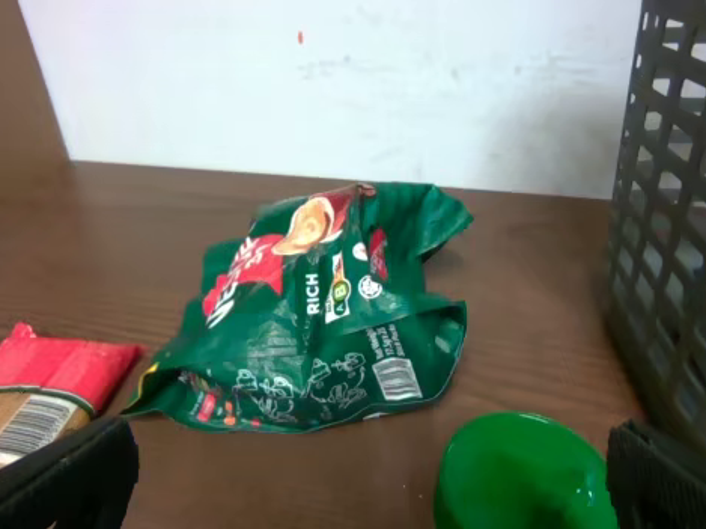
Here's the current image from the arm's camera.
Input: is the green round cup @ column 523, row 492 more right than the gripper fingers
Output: Yes.
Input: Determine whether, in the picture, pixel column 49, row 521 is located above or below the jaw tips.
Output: Below.
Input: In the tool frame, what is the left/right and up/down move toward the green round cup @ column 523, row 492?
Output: Right 5.7cm, down 8.0cm.
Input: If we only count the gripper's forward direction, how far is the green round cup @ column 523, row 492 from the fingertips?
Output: 5.5cm.
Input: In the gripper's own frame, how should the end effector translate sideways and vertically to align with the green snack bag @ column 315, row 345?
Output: Left 3.0cm, down 8.4cm.
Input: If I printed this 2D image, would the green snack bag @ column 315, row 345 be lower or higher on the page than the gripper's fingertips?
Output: Higher.
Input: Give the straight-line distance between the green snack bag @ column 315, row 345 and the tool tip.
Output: Roughly 18.0cm.
